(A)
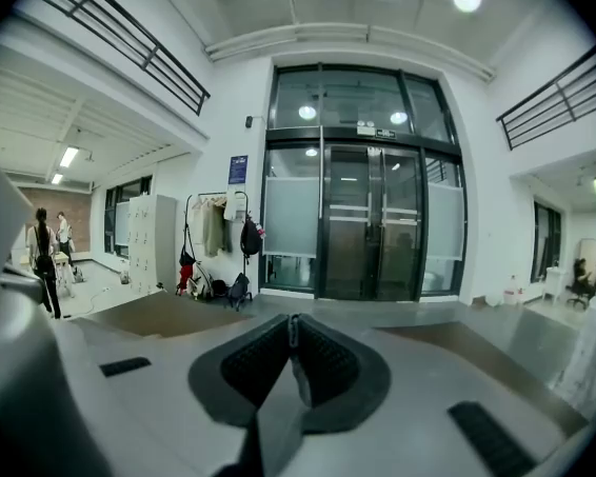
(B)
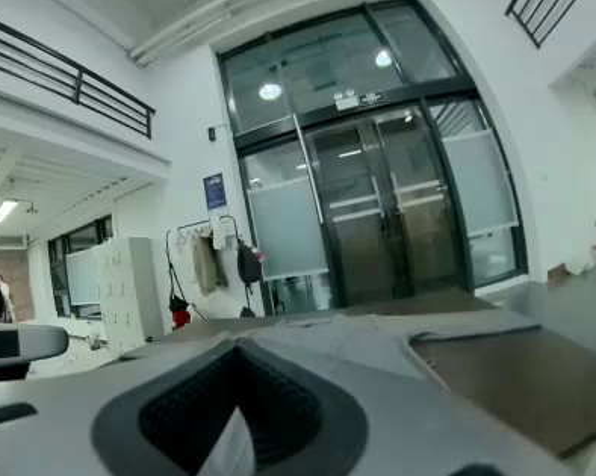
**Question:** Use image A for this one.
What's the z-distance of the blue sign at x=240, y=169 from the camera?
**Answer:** 2.16 metres

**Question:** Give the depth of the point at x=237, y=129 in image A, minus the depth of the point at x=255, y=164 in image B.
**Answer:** -0.90 metres

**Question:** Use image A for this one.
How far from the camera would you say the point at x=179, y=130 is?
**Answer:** 1.67 metres

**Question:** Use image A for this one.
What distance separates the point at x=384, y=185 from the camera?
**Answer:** 2.17 metres

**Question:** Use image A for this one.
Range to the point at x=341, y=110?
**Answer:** 2.25 metres

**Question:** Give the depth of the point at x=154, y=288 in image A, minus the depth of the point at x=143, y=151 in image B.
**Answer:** -0.44 metres

